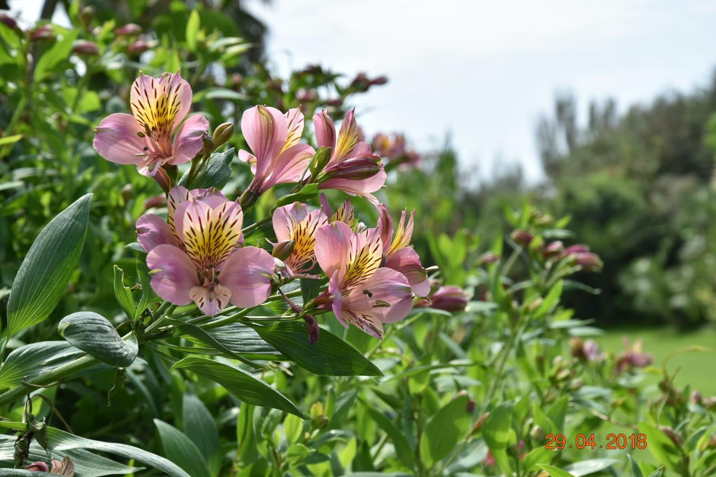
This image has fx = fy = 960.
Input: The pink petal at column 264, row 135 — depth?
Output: 0.44 m
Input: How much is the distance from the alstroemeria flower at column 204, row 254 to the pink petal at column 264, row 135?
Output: 0.07 m
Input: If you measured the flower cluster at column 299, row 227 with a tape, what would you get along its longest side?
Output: 0.17 m
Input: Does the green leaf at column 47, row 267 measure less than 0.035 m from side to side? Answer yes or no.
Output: Yes
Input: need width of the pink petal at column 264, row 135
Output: 0.02 m
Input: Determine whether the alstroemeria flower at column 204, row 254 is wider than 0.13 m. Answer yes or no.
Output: No
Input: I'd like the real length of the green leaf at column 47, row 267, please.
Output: 0.07 m
